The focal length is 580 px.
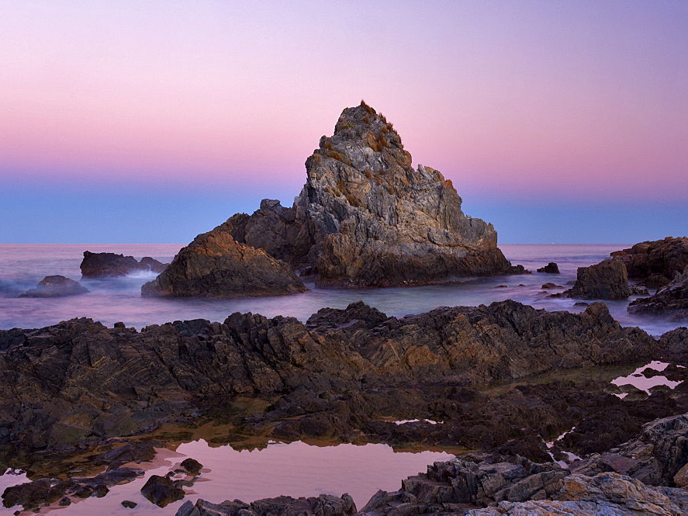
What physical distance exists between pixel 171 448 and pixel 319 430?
196 centimetres

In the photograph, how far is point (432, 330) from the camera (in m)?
11.9

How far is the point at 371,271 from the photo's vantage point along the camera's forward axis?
108 ft

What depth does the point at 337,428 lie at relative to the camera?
793 cm

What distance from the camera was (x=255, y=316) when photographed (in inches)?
464

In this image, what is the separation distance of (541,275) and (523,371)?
3154 cm

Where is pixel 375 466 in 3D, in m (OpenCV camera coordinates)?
(0.37, 2.46, 6.84)

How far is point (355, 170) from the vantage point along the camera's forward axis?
126ft

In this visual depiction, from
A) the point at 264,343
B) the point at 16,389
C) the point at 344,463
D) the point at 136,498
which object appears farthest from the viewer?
the point at 264,343

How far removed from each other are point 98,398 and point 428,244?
29.0m

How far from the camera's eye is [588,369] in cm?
1215

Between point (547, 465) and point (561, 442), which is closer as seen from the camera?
point (547, 465)

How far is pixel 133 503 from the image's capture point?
5.72m

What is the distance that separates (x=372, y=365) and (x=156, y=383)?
3901 millimetres

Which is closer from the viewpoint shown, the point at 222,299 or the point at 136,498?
the point at 136,498

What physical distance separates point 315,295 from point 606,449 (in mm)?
21917

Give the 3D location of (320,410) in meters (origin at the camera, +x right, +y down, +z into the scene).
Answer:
(-0.36, 2.32, 8.82)

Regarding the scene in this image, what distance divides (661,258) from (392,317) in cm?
2530

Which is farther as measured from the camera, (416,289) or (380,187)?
(380,187)

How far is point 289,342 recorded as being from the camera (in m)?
10.9

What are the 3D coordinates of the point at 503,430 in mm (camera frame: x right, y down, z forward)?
(2095, 2260, 7656)

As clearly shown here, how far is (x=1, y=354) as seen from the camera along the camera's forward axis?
9.69 meters

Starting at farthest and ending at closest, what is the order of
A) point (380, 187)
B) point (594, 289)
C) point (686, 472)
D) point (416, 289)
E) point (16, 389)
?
point (380, 187)
point (416, 289)
point (594, 289)
point (16, 389)
point (686, 472)
